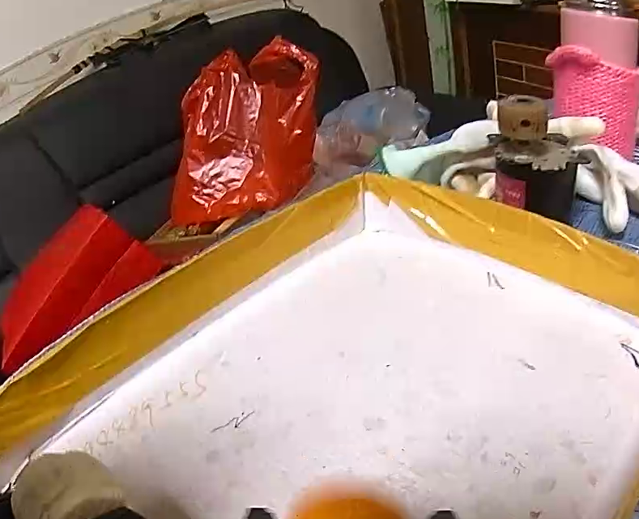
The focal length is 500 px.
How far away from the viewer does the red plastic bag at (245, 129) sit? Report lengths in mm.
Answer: 834 mm
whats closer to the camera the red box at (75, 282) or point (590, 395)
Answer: Point (590, 395)
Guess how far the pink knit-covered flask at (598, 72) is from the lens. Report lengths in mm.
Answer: 340 mm
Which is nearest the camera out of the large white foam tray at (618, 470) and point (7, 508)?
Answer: Point (7, 508)
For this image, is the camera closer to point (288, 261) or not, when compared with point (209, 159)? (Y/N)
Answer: Y
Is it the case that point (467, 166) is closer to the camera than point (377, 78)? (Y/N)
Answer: Y
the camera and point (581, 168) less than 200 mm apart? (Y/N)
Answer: N
